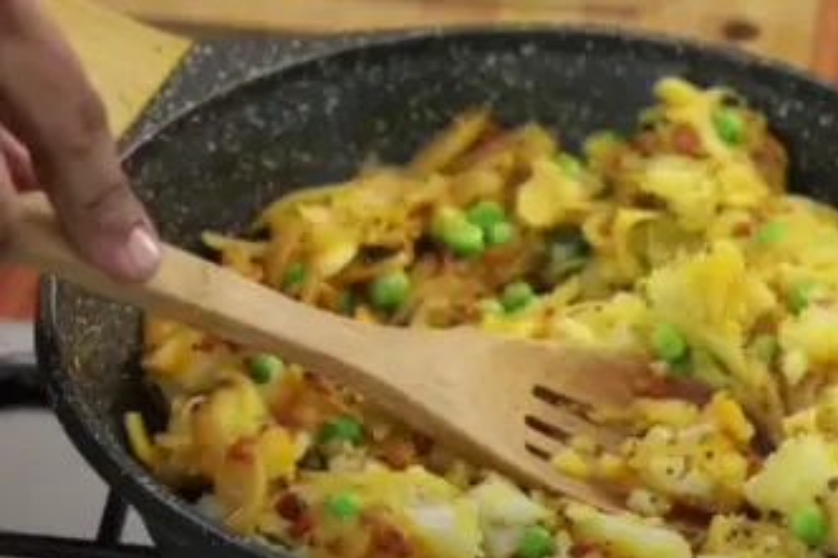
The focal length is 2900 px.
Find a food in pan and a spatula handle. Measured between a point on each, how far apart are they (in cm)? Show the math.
Food in pan: at (581, 276), depth ≈ 85.4 cm
Spatula handle: at (182, 291), depth ≈ 74.8 cm
Gap across the image ≈ 10.4 cm
Depth gap = 85.4 - 74.8 = 10.6 cm
Straight-line distance = √(gap across the image² + depth gap²) = √(10.4² + 10.6²) = 14.8 cm
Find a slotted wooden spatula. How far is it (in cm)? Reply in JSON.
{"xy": [377, 357], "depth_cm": 77.7}
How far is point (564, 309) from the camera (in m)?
0.834
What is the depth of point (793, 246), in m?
0.837
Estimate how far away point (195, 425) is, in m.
0.786
